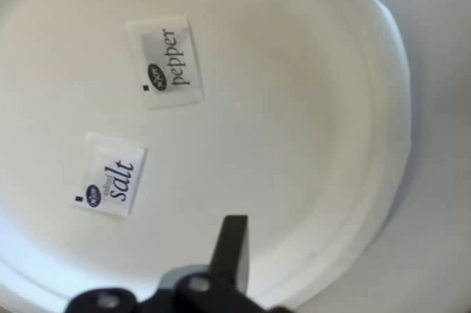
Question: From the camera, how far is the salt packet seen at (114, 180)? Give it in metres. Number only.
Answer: 0.244

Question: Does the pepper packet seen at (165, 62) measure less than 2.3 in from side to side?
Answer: Yep

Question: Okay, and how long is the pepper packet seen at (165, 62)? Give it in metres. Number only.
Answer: 0.038

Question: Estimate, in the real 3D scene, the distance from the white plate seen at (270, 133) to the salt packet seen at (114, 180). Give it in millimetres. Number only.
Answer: 78

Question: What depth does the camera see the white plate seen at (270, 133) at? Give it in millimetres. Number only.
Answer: 246

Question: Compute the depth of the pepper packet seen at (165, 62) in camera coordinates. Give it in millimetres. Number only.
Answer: 224

